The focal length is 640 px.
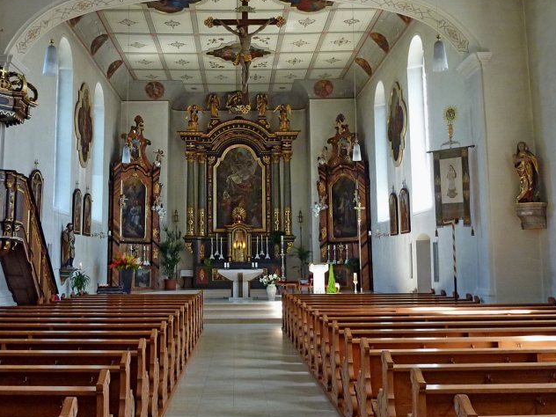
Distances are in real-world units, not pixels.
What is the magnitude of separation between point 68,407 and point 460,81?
12.1 m

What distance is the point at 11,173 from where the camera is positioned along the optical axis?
31.2ft

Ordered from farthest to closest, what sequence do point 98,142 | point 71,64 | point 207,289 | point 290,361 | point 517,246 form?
point 207,289 > point 98,142 > point 71,64 > point 517,246 > point 290,361

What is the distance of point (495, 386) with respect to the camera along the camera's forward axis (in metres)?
3.63

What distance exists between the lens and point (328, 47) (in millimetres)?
19117

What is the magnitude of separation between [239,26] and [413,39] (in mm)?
4731

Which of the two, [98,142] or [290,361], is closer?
[290,361]

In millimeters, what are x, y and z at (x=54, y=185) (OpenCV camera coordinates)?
(-5090, -528, 14329)

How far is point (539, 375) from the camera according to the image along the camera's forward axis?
442cm

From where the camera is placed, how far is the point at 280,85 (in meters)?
23.5

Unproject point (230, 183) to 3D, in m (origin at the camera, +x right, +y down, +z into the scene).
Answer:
(-1.77, -0.92, 23.54)

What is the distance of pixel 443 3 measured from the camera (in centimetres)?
1216

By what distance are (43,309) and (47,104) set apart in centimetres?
612

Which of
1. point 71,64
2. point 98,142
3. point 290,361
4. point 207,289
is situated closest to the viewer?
point 290,361

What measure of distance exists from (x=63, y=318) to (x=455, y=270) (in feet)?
26.4

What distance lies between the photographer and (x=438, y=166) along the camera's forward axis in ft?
42.5

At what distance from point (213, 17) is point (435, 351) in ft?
42.1

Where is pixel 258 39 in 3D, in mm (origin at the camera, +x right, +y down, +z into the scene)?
(-563, -4810, 18092)

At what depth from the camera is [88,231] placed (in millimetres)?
17036

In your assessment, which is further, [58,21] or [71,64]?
[71,64]

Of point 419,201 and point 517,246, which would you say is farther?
point 419,201

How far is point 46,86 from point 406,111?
8896 millimetres

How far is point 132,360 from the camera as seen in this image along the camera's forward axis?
5.00 meters
